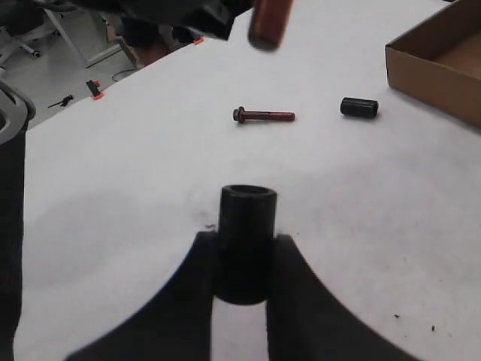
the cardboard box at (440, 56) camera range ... 390 millimetres
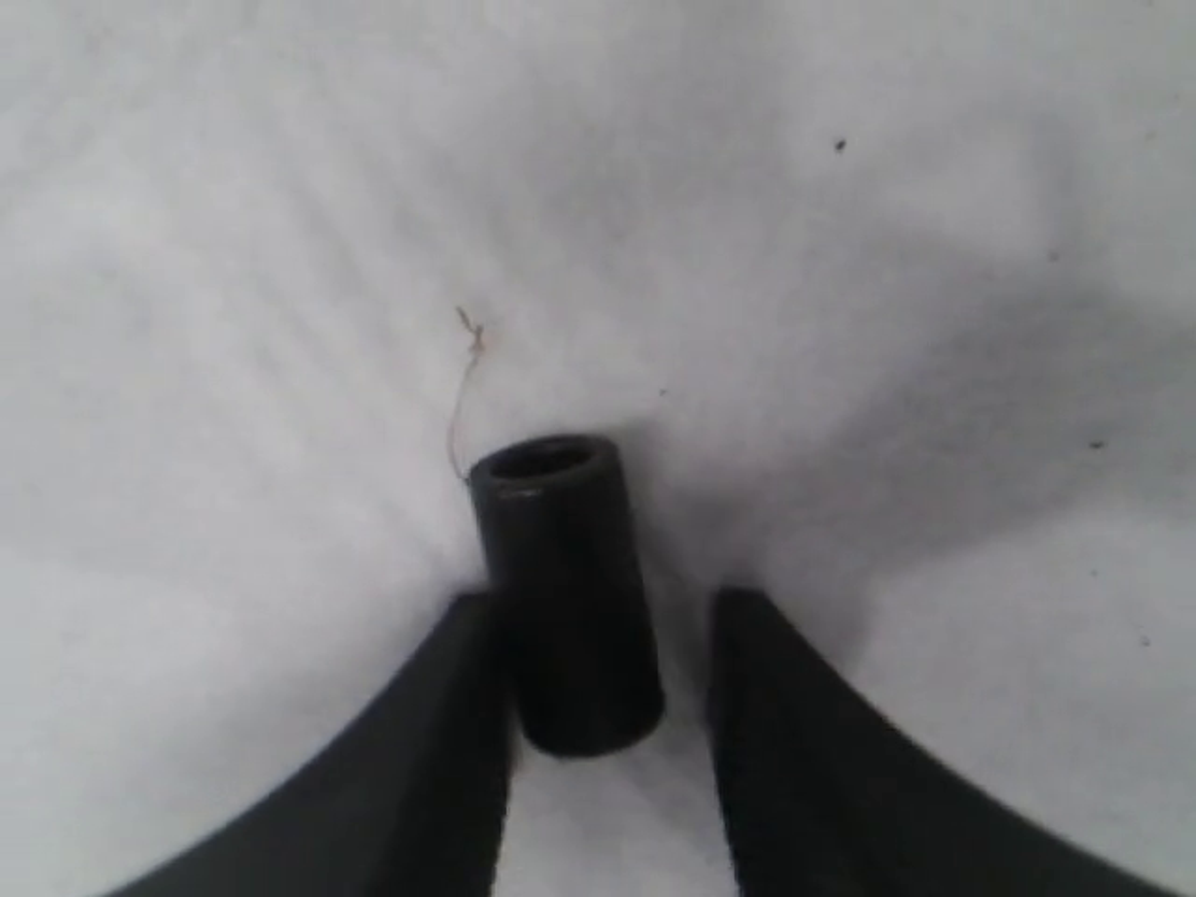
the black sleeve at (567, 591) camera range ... 99 millimetres
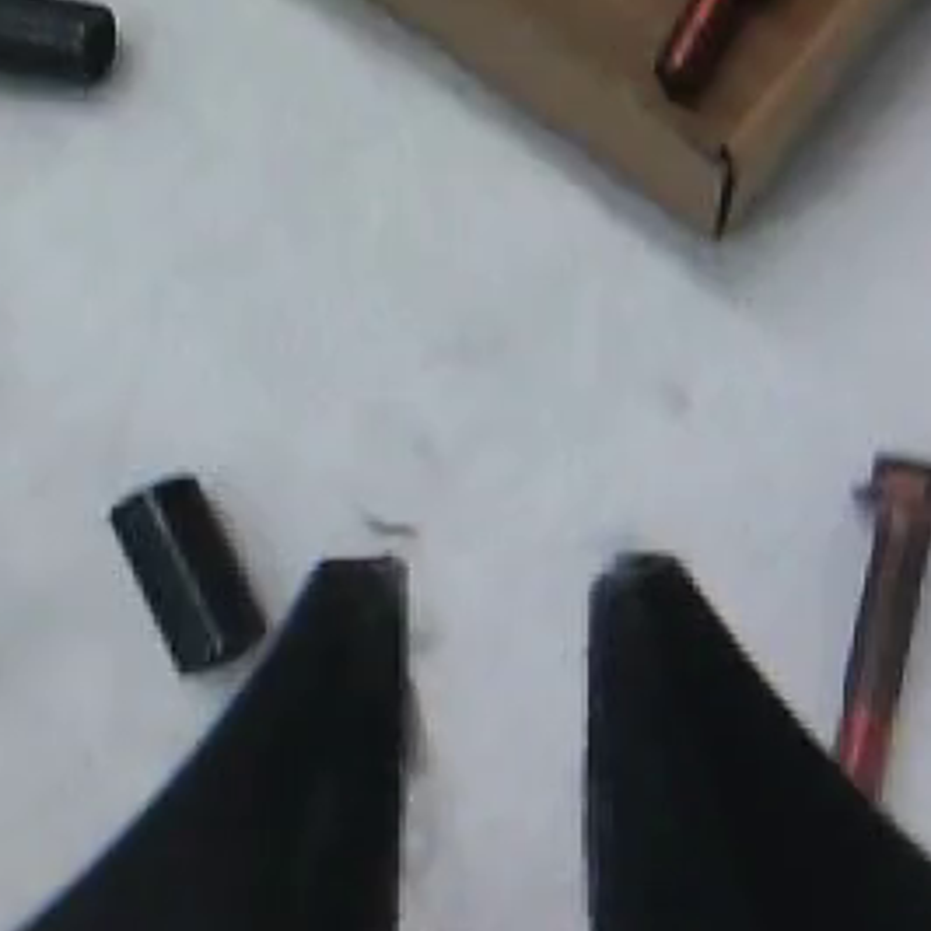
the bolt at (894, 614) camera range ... 290 millimetres
